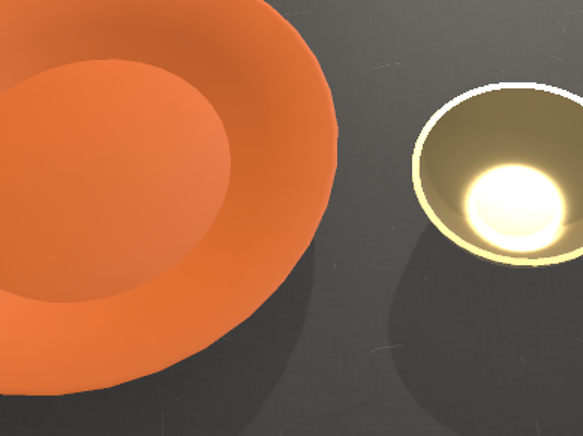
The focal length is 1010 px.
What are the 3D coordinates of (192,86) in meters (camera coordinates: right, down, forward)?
(-0.048, -0.064, 0.497)

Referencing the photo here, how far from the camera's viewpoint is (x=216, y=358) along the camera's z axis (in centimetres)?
42.5

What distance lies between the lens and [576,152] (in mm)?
450

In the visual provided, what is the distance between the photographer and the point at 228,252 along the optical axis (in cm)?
44.0

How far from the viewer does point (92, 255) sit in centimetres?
45.1

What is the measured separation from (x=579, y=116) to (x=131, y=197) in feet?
0.669

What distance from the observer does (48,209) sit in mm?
466

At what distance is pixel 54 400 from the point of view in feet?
1.379

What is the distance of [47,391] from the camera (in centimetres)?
39.8

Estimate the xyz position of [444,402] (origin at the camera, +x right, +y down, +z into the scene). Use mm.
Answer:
(62, 74, 407)

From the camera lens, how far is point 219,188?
46.5 cm
